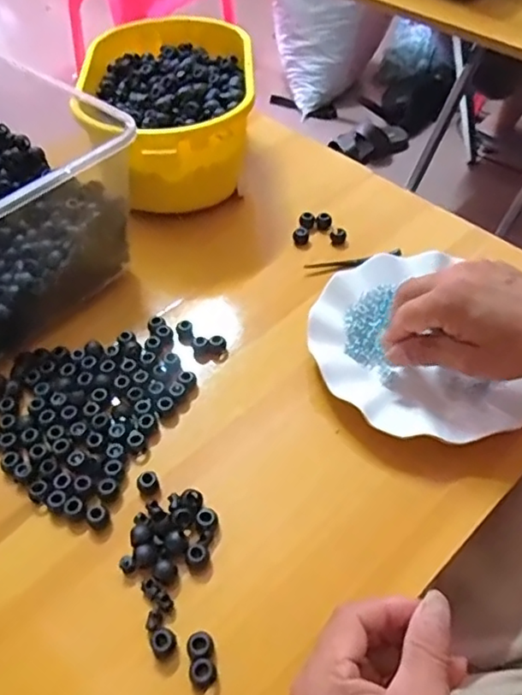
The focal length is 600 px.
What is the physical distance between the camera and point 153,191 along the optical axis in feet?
1.849

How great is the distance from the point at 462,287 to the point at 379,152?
4.208 ft

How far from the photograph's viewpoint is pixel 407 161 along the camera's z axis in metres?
1.607

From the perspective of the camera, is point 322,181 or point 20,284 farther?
point 322,181

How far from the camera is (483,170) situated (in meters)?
1.507

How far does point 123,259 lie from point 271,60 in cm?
156.9

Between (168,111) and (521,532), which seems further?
(168,111)

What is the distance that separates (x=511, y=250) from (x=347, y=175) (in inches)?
7.42

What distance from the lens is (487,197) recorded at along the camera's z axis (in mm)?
1520

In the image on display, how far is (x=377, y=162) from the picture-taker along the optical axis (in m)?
1.567

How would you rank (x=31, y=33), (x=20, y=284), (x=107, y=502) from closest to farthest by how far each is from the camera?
(x=107, y=502) → (x=20, y=284) → (x=31, y=33)

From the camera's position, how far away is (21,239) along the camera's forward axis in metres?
0.514

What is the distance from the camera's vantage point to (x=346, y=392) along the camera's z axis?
43.4cm

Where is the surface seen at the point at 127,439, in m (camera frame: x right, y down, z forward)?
(-0.095, 0.066, 0.423)

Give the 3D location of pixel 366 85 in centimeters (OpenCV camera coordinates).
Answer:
(31.4, -78.3, 180.5)

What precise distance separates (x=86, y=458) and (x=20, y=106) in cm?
225.3

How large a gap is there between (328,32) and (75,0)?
27.54 inches

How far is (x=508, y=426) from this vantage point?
0.418m

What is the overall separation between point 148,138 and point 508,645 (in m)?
0.479

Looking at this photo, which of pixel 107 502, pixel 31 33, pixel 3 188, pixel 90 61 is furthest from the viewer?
pixel 31 33

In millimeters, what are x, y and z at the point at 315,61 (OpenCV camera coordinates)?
(146, -772, 1634)

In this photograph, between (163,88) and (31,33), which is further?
(31,33)

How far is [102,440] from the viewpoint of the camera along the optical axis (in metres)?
0.422
